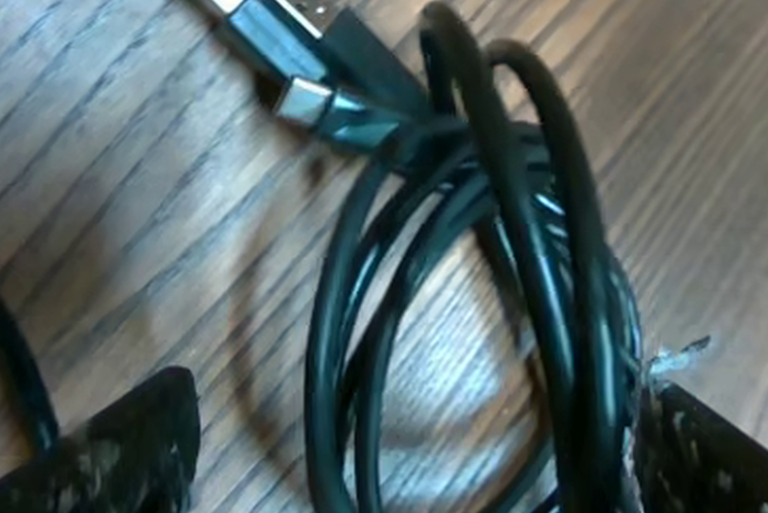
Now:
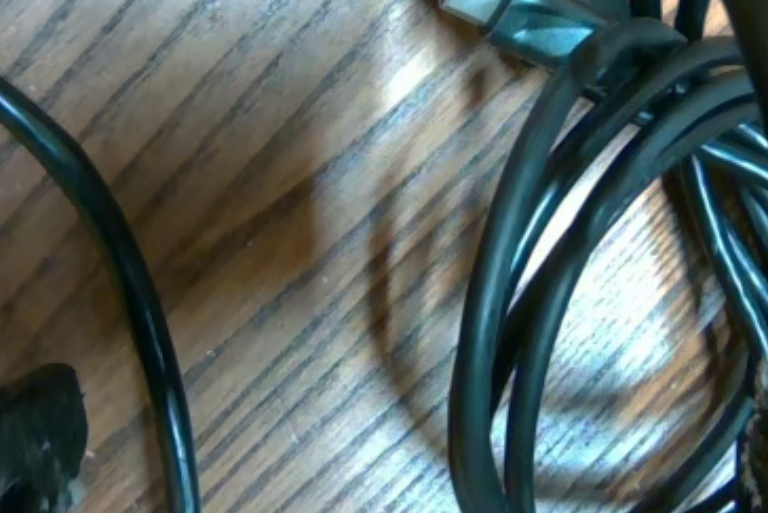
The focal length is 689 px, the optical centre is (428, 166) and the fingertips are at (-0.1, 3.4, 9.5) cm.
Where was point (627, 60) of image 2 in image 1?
[429, 145]
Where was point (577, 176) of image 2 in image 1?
[392, 240]
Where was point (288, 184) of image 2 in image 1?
[153, 271]
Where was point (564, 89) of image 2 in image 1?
[373, 174]
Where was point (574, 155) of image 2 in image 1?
[390, 223]
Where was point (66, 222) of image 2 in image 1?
out of view
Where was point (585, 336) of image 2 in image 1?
[426, 377]
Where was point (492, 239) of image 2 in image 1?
[325, 298]
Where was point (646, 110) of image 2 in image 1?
[448, 182]
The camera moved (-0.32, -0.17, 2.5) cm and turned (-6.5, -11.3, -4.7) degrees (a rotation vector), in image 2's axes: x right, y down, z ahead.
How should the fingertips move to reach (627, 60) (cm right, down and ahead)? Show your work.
Match in image 1: (429, 145)
Lens distortion: small
Without the rotation = (429, 145) rotated by (6.5, 11.3, 4.7) degrees = (572, 71)
Disparity in x = 572 - 627 = -55 px
Pixels from centre = 572 - 428 = 144 px
Depth = (focal length * move right - pixels from centre * move ahead) / disparity = (689 * (-0.32) - 144 * 2.5) / (-55) = (-220.48 - 360) / (-55) = -580.48 / (-55) = 10.6 cm
Right of the camera = (x - centre x) * depth / focal length = (627 - 428) * 10.6 / 689 = 3.1 cm
Down from the camera = (y - centre y) * depth / focal length = (60 - 166) * 10.6 / 689 = -1.6 cm
From the fingertips = (right, down, depth) - fingertips = (3.1, -1.6, 10.6) - (-0.1, 3.4, 9.5) = (3.2, -5.0, 1.1) cm
Between the fingers? no
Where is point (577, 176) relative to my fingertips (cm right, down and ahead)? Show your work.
Match in image 1: (392, 240)
Lens distortion: small
Without the rotation = (392, 240) rotated by (6.5, 11.3, 4.7) degrees = (526, 164)
Disparity in x = 526 - 577 = -51 px
Pixels from centre = 526 - 428 = 98 px
Depth = (focal length * move right - pixels from centre * move ahead) / disparity = (689 * (-0.32) - 98 * 2.5) / (-51) = (-220.48 - 245) / (-51) = -465.48 / (-51) = 9.1 cm
Right of the camera = (x - centre x) * depth / focal length = (577 - 428) * 9.1 / 689 = 2.0 cm
Down from the camera = (y - centre y) * depth / focal length = (176 - 166) * 9.1 / 689 = 0.1 cm
From the fingertips = (right, down, depth) - fingertips = (2.0, 0.1, 9.1) - (-0.1, 3.4, 9.5) = (2.1, -3.3, -0.4) cm
Between the fingers? no
